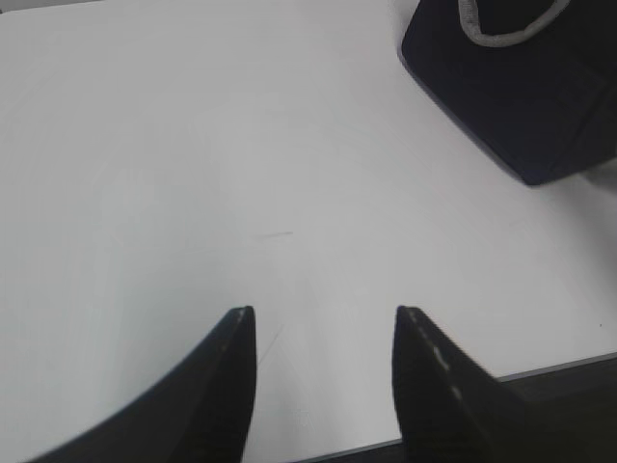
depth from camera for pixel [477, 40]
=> 44.7cm
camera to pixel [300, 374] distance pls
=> 36.0cm
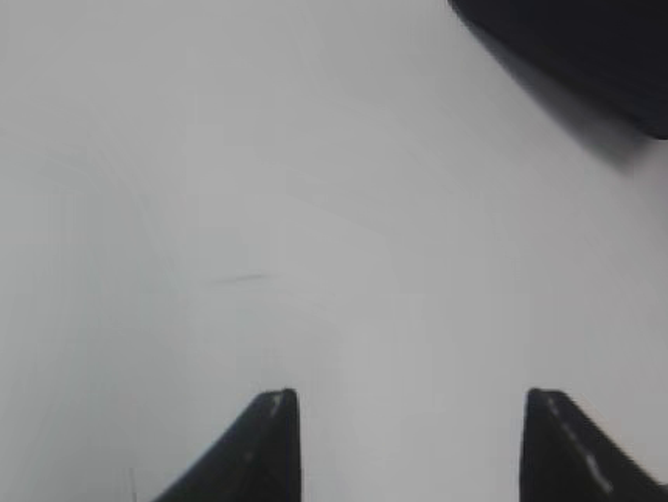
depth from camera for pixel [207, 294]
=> 42.8cm
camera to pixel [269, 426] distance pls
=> 10.3cm
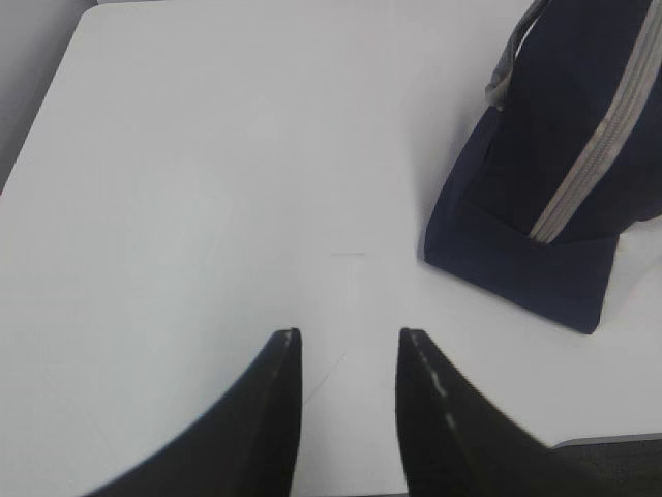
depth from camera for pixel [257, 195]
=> 48.8cm
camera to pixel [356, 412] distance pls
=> 35.9cm
